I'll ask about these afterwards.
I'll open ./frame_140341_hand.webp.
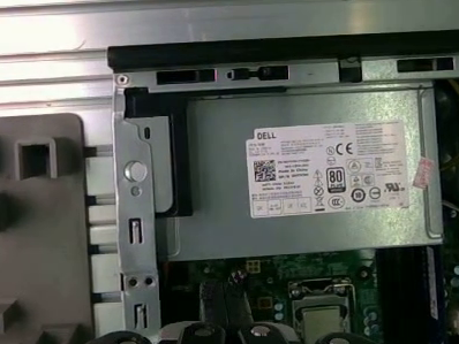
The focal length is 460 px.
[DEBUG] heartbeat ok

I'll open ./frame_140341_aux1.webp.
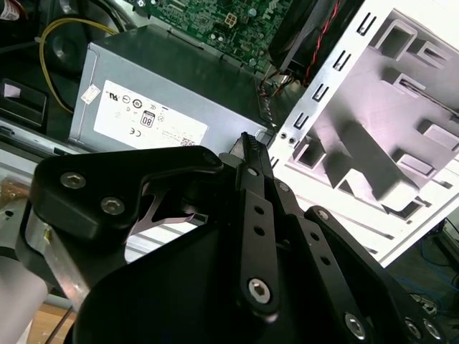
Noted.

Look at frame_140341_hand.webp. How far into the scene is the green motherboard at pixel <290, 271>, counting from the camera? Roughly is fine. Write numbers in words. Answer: Thirty-six centimetres.
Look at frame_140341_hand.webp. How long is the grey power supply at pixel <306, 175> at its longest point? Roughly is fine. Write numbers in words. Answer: Eleven centimetres.
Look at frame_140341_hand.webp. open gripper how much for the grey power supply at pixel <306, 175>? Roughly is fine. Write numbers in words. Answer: Eight centimetres.
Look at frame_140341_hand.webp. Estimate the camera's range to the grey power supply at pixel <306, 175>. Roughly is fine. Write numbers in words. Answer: Twenty-two centimetres.
